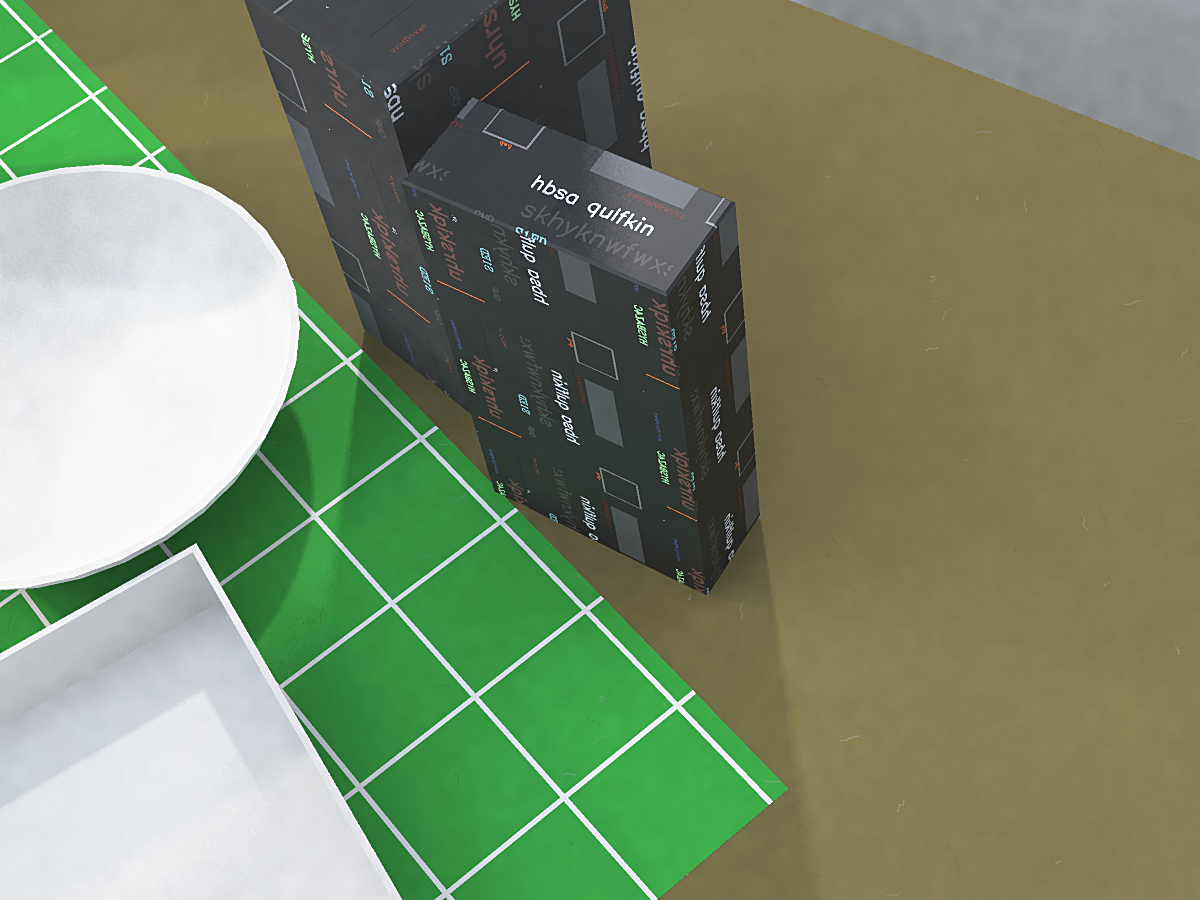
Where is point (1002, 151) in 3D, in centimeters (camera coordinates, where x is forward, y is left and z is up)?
(72.3, -15.5, 11.5)

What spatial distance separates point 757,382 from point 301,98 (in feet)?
0.64

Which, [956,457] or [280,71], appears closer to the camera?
[280,71]

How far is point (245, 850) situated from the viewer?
0.60m

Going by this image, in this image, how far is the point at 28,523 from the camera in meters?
0.67

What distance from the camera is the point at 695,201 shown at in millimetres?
509

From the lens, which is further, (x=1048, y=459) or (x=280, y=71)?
(x=1048, y=459)

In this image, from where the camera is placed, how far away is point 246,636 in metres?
0.60

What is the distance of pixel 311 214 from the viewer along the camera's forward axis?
2.445ft

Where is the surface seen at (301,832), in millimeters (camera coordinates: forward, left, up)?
(600, 95, -122)

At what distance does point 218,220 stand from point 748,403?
9.06 inches

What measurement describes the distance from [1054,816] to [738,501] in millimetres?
140

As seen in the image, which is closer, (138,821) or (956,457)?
(138,821)

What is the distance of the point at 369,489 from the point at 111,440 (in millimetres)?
101

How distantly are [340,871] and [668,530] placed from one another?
149mm

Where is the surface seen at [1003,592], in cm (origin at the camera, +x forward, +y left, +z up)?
(62.2, -13.3, -4.7)

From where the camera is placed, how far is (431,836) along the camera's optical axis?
1.960 ft

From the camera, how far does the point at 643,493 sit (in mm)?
597

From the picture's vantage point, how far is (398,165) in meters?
0.57

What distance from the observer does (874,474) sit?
0.65 meters

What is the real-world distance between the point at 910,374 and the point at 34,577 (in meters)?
0.31
